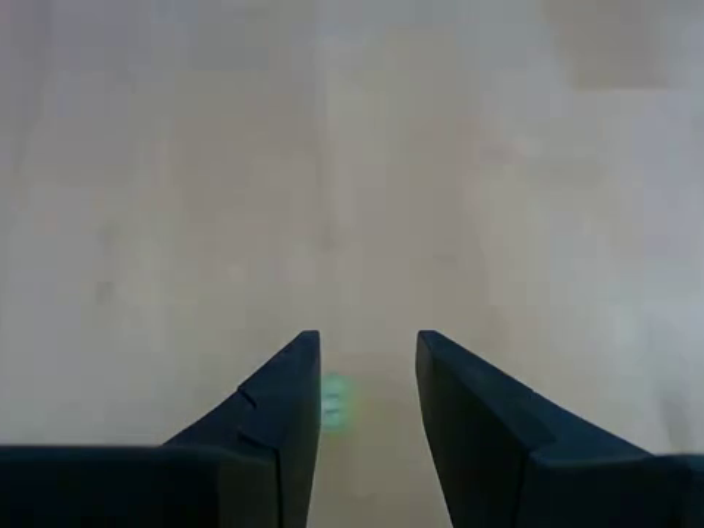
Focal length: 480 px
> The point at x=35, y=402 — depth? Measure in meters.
0.124
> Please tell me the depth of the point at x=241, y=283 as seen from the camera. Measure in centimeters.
15.0
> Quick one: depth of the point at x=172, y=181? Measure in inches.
6.3
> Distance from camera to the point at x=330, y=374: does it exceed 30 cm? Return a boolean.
false
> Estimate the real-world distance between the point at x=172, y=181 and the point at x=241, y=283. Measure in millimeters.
45
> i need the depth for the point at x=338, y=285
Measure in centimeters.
15.7
